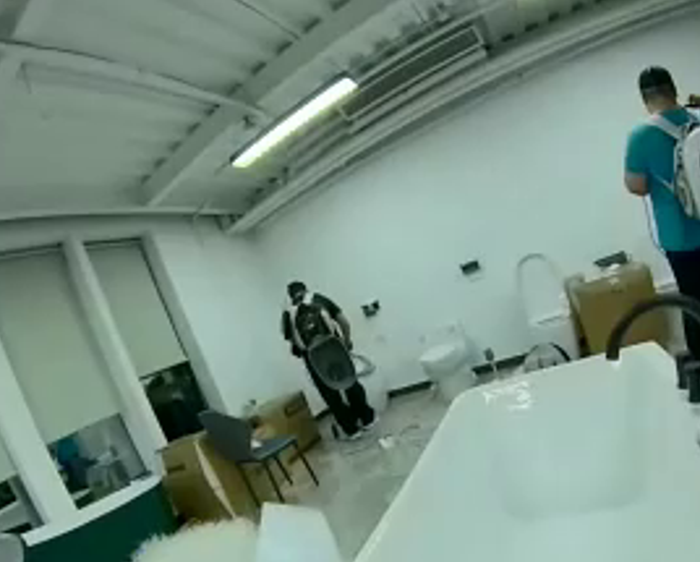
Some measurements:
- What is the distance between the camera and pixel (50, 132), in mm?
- 2122 mm
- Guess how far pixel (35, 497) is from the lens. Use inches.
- 67.7 in
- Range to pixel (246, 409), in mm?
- 3277 mm
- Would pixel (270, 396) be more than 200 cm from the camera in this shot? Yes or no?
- yes
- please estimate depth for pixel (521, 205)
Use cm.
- 354.9 cm
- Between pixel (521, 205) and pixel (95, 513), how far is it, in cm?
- 399.1 cm
